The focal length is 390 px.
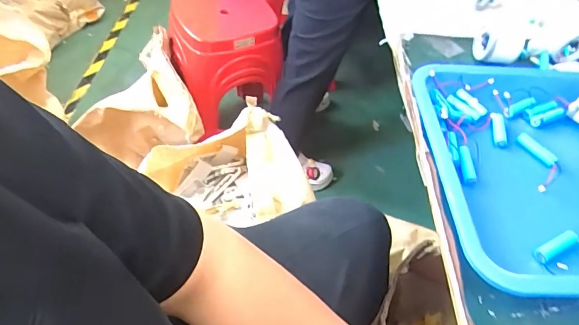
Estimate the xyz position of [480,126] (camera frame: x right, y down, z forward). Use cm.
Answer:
(24.5, -4.6, 50.6)

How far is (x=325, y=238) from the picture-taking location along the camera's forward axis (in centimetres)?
52.5

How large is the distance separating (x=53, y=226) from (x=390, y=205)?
1.30 metres

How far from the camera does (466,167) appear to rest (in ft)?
1.50

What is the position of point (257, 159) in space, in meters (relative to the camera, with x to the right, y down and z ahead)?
(-0.064, -0.005, 0.778)

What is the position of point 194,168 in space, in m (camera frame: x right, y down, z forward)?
(-0.202, 0.012, 0.844)

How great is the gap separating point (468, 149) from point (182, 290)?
35.8 centimetres

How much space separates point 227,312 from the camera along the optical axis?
14.89 inches

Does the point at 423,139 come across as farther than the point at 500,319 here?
Yes

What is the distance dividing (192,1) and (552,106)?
97.7 centimetres

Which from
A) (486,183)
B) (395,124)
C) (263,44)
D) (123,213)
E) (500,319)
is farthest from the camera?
(395,124)

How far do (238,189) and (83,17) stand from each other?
4.938 ft

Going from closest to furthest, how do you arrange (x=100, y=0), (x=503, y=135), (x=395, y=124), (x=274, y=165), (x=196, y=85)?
(x=503, y=135), (x=274, y=165), (x=196, y=85), (x=395, y=124), (x=100, y=0)

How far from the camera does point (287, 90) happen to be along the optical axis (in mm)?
1074

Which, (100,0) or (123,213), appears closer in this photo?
(123,213)

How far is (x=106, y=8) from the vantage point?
194.3cm

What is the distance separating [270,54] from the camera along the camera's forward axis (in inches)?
42.94

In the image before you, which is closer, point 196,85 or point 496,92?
point 496,92

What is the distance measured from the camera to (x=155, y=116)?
3.136ft

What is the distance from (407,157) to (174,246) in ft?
3.77

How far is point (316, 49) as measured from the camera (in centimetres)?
93.9

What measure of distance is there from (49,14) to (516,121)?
1818mm

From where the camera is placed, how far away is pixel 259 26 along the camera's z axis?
1.04 m
